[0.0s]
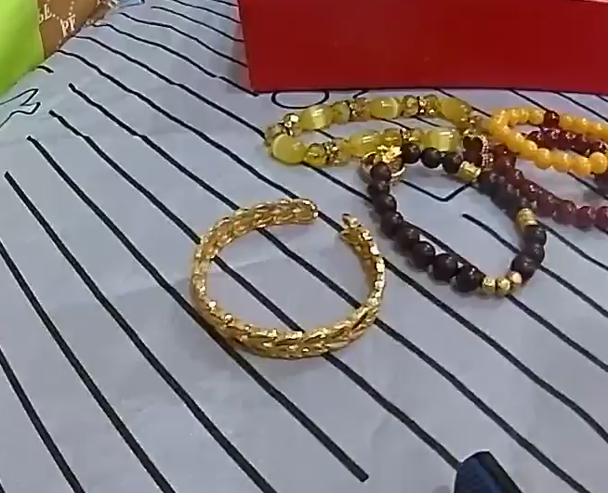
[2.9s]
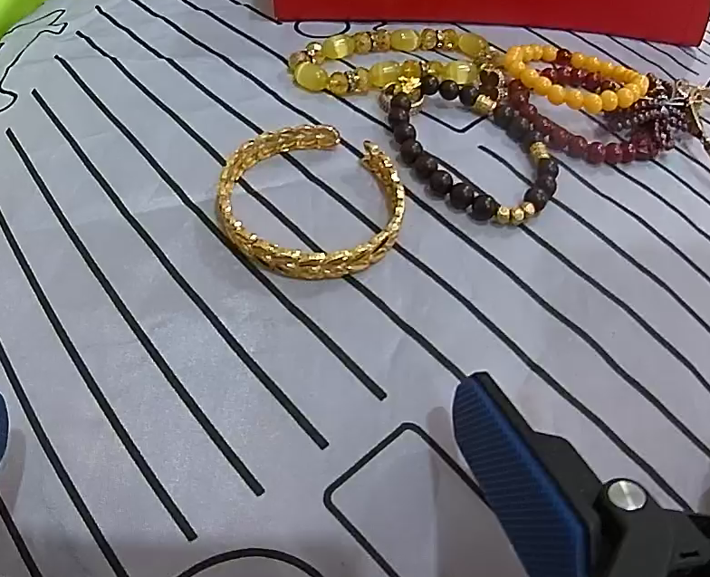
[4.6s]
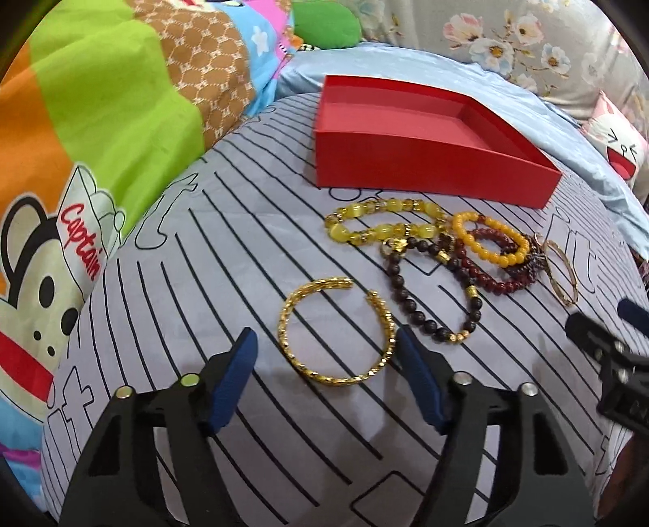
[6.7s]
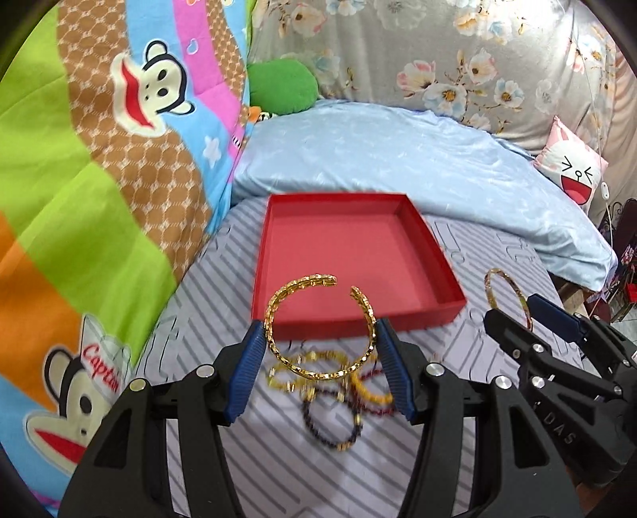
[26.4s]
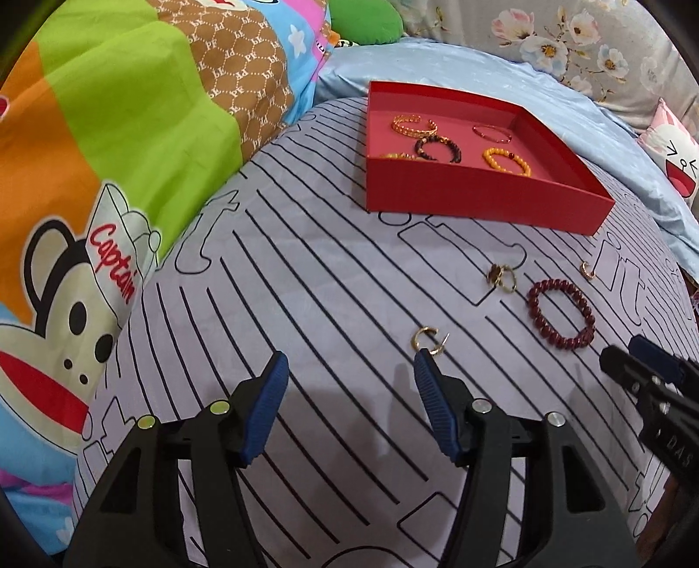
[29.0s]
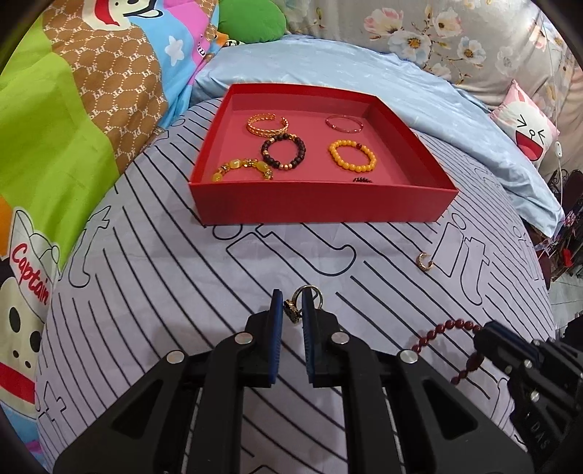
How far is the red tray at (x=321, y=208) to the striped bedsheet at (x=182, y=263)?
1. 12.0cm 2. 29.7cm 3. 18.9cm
1. 12.0cm
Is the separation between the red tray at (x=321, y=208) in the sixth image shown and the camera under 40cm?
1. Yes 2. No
1. Yes
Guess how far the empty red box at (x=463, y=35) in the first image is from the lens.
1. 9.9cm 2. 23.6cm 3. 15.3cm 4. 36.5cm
2. 23.6cm
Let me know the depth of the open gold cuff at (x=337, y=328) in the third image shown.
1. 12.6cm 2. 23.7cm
1. 12.6cm
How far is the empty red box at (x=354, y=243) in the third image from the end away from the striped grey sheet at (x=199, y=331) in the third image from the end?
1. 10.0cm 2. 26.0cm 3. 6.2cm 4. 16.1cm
2. 26.0cm
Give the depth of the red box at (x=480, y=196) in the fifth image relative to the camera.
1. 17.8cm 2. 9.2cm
1. 17.8cm
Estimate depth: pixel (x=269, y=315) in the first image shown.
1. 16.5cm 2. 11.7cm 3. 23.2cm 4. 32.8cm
1. 16.5cm
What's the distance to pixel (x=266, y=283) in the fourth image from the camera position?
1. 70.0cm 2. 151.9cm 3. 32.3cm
3. 32.3cm
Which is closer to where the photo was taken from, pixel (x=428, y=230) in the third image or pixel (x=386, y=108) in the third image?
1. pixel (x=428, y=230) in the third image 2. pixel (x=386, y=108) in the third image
1. pixel (x=428, y=230) in the third image
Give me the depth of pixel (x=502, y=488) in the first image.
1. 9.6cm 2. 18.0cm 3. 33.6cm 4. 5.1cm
1. 9.6cm
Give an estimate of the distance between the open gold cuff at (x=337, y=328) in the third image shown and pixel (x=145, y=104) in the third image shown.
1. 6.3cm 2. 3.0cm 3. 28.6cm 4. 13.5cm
3. 28.6cm
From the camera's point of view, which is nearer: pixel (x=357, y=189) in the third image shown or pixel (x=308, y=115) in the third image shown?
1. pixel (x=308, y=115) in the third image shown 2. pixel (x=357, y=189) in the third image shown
2. pixel (x=357, y=189) in the third image shown
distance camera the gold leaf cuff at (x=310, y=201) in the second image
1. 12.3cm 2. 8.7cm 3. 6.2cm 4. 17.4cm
4. 17.4cm
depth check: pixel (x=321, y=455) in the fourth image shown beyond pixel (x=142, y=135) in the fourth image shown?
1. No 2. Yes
1. No
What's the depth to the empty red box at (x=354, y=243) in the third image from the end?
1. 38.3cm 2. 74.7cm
1. 38.3cm
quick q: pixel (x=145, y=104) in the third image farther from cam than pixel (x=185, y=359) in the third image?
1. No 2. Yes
2. Yes
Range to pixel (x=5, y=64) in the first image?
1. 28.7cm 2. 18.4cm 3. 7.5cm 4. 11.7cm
1. 28.7cm
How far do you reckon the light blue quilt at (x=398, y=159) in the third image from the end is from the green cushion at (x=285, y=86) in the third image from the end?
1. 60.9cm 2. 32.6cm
1. 60.9cm
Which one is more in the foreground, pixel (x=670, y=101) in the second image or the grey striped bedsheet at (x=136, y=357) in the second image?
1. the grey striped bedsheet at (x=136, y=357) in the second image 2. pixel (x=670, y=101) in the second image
1. the grey striped bedsheet at (x=136, y=357) in the second image
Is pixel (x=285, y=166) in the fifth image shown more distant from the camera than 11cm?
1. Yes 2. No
1. Yes
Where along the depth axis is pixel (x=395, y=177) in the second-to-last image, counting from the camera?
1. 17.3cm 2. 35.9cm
1. 17.3cm
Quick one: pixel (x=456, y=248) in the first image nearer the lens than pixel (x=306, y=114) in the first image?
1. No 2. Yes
2. Yes
